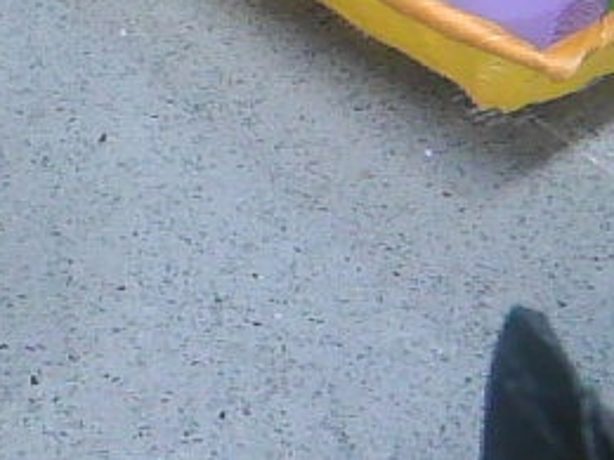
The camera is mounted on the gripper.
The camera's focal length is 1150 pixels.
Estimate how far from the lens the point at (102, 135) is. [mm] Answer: 455
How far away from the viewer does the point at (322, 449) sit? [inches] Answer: 14.4
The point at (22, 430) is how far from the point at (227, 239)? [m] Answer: 0.105
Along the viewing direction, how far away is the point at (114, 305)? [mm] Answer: 398
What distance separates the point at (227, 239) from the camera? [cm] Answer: 42.3
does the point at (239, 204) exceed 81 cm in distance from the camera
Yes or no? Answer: No
